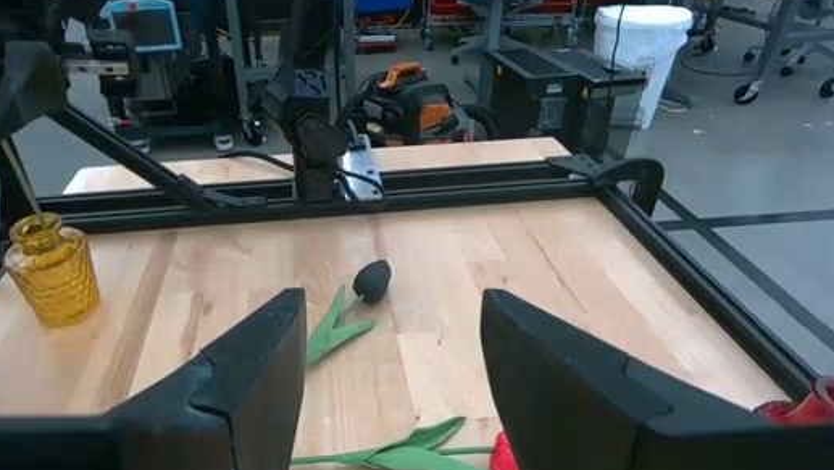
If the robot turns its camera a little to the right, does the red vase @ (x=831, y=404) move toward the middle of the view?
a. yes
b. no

a. yes

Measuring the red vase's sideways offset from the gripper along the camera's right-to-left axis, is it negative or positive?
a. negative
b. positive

a. negative

